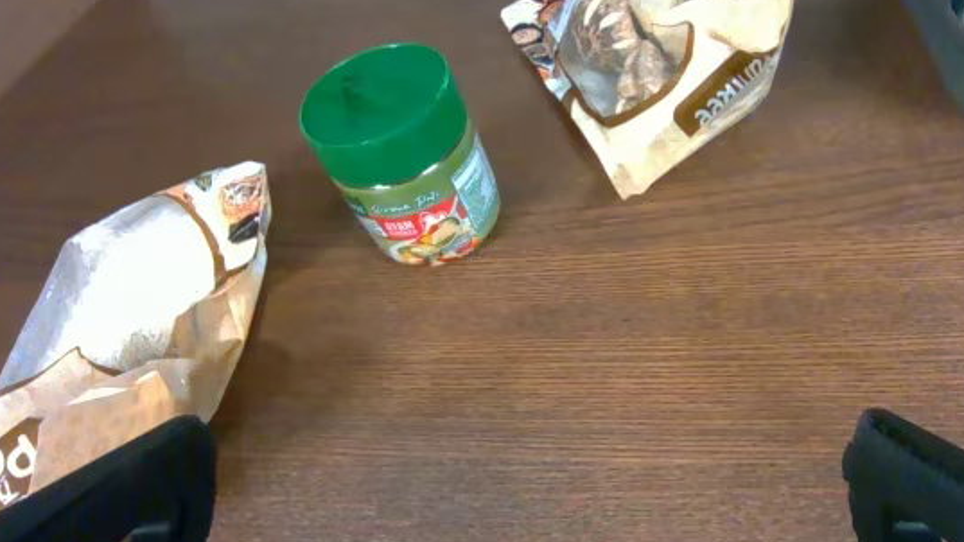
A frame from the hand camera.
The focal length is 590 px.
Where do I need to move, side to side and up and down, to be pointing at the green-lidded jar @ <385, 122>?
Left: 6.7 cm, then up: 1.4 cm.
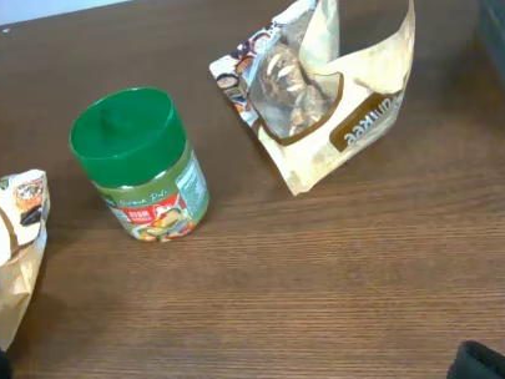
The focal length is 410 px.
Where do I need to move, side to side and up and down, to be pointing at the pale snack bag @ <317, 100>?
Right: 5.1 cm, then up: 2.5 cm.
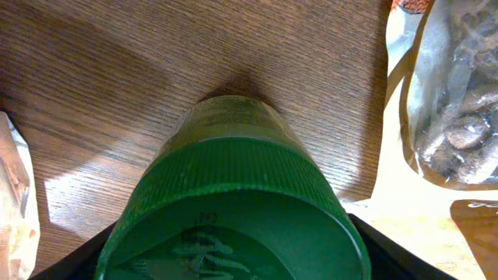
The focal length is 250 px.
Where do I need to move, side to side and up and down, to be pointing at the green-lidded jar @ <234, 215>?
Left: 0.2 cm, then up: 3.7 cm.
